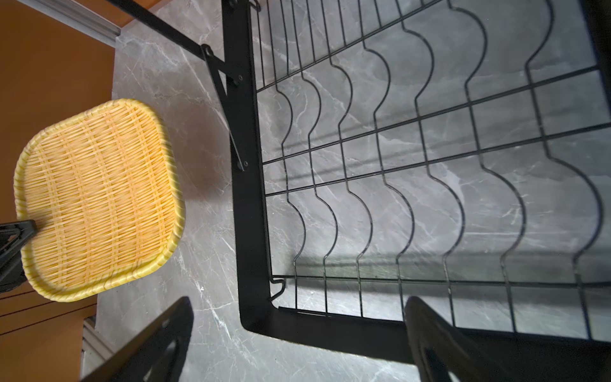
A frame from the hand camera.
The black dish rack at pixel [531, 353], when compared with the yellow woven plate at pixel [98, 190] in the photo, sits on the right.
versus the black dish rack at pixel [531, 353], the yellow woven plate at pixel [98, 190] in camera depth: farther
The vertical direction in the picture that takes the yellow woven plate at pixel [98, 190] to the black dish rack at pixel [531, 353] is down.
